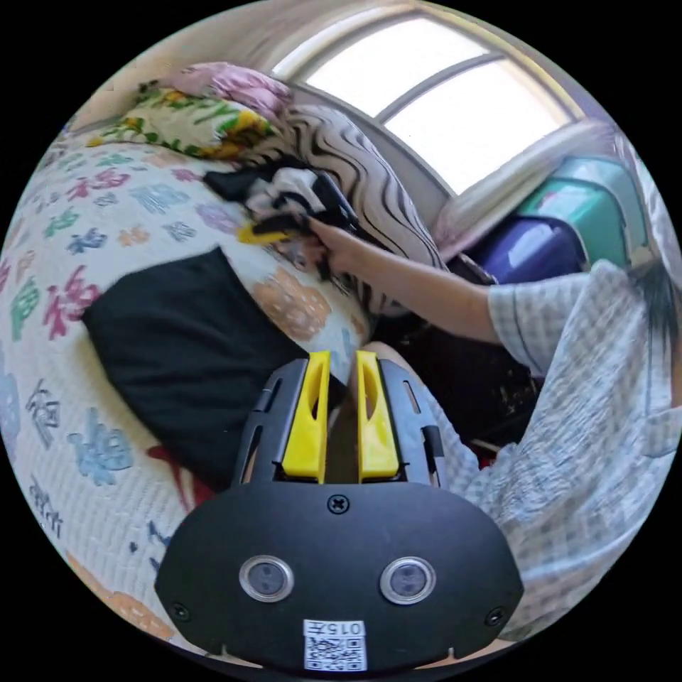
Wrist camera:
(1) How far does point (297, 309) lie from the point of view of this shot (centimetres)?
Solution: 50.7 centimetres
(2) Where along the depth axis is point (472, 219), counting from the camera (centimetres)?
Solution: 82.5 centimetres
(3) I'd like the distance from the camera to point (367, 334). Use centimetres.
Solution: 70.3 centimetres
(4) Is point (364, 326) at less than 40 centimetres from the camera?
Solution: no
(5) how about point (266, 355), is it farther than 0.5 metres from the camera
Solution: no
